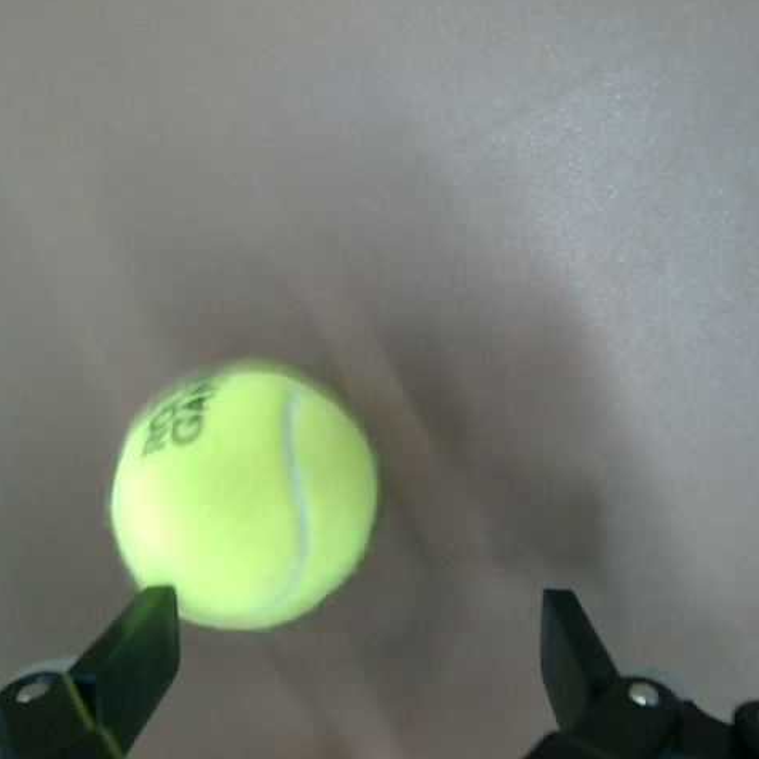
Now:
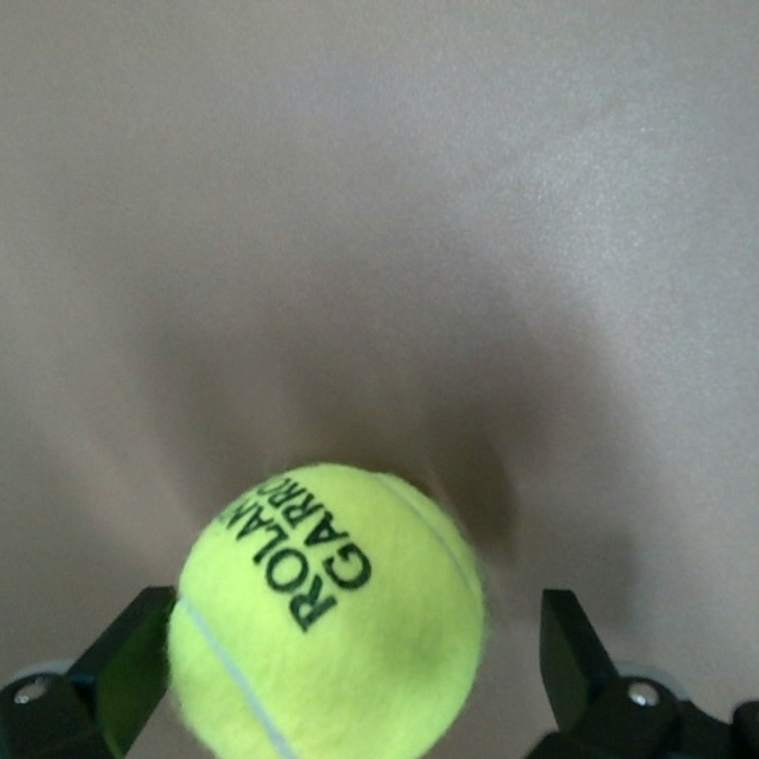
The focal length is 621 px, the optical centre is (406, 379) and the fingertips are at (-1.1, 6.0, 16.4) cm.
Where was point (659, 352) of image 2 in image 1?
[631, 291]
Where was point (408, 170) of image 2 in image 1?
[414, 131]
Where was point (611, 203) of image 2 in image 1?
[590, 160]
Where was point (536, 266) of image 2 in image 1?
[525, 215]
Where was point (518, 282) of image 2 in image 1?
[509, 230]
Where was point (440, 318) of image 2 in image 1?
[440, 263]
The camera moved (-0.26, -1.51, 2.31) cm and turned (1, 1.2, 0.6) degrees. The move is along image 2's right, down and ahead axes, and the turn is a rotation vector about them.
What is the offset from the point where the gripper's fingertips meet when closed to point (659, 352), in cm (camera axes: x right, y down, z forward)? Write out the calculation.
Same point in image 1: (631, 291)
Lens distortion: small
Corrected for the turn = (631, 291) rotated by (-1, -1.2, -0.6) degrees = (615, 300)
Parallax in y = 300 - 352 = -52 px
Pixels from centre = 300 - 379 = -79 px
Depth = (focal length * move down - pixels from centre * move ahead) / parallax = (621 * (-1.51) - (-79) * 2.31) / (-52) = (-937.71 - (-182.49)) / (-52) = -755.22 / (-52) = 14.5 cm
Right of the camera = (x - centre x) * depth / focal length = (659 - 406) * 14.5 / 621 = 5.9 cm
Down from the camera = (y - centre y) * depth / focal length = (352 - 379) * 14.5 / 621 = -0.6 cm
From the fingertips = (right, down, depth) - fingertips = (5.9, -0.6, 14.5) - (-1.1, 6.0, 16.4) = (7.0, -6.6, -1.9) cm
Between the fingers? no
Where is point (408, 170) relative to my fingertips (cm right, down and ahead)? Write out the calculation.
Same point in image 1: (414, 131)
Lens distortion: small
Corrected for the turn = (414, 131) rotated by (-1, -1.2, -0.6) degrees = (398, 143)
Parallax in y = 143 - 170 = -27 px
Pixels from centre = 143 - 379 = -236 px
Depth = (focal length * move down - pixels from centre * move ahead) / parallax = (621 * (-1.51) - (-236) * 2.31) / (-27) = (-937.71 - (-545.16)) / (-27) = -392.55 / (-27) = 14.5 cm
Right of the camera = (x - centre x) * depth / focal length = (408 - 406) * 14.5 / 621 = 0.0 cm
Down from the camera = (y - centre y) * depth / focal length = (170 - 379) * 14.5 / 621 = -4.9 cm
From the fingertips = (right, down, depth) - fingertips = (0.0, -4.9, 14.5) - (-1.1, 6.0, 16.4) = (1.1, -10.9, -1.9) cm
Between the fingers? no
